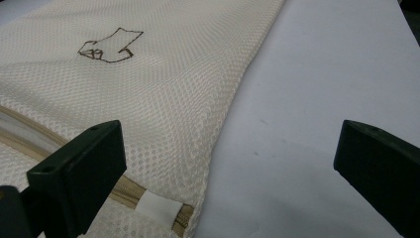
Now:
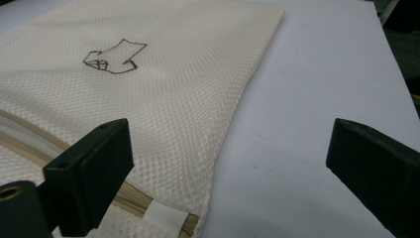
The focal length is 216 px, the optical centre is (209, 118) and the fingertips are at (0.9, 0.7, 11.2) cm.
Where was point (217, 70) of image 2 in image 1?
[214, 53]
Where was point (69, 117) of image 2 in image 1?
[62, 108]
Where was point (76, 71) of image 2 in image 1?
[70, 62]
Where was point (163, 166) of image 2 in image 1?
[157, 154]
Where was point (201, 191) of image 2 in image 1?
[196, 180]
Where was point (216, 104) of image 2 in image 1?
[213, 87]
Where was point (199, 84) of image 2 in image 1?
[196, 68]
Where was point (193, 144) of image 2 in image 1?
[188, 130]
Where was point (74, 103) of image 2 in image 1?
[67, 93]
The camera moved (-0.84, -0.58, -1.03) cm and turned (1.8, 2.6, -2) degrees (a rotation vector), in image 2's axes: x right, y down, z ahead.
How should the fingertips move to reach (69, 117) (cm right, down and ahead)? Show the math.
Match in image 1: (62, 108)
Lens distortion: small
Without the rotation = (62, 108) rotated by (-1.8, -2.6, 2) degrees = (48, 109)
Parallax in x = 48 - 69 = -21 px
Pixels from centre = 48 - 209 = -161 px
Depth = (focal length * move right - pixels from centre * move ahead) / parallax = (216 * (-0.84) - (-161) * (-1.03)) / (-21) = (-181.44 - 165.83) / (-21) = -347.27 / (-21) = 16.5 cm
Right of the camera = (x - centre x) * depth / focal length = (69 - 209) * 16.5 / 216 = -10.7 cm
Down from the camera = (y - centre y) * depth / focal length = (117 - 118) * 16.5 / 216 = -0.1 cm
From the fingertips = (right, down, depth) - fingertips = (-10.7, -0.1, 16.5) - (0.9, 0.7, 11.2) = (-11.6, -0.8, 5.3) cm
Between the fingers? no
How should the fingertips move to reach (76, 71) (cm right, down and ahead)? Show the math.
Match in image 1: (70, 62)
Lens distortion: small
Without the rotation = (70, 62) rotated by (-1.8, -2.6, 2) degrees = (59, 63)
Parallax in x = 59 - 76 = -17 px
Pixels from centre = 59 - 209 = -150 px
Depth = (focal length * move right - pixels from centre * move ahead) / parallax = (216 * (-0.84) - (-150) * (-1.03)) / (-17) = (-181.44 - 154.5) / (-17) = -335.94 / (-17) = 19.8 cm
Right of the camera = (x - centre x) * depth / focal length = (76 - 209) * 19.8 / 216 = -12.2 cm
Down from the camera = (y - centre y) * depth / focal length = (71 - 118) * 19.8 / 216 = -4.3 cm
From the fingertips = (right, down, depth) - fingertips = (-12.2, -4.3, 19.8) - (0.9, 0.7, 11.2) = (-13.1, -5.0, 8.6) cm
Between the fingers? no
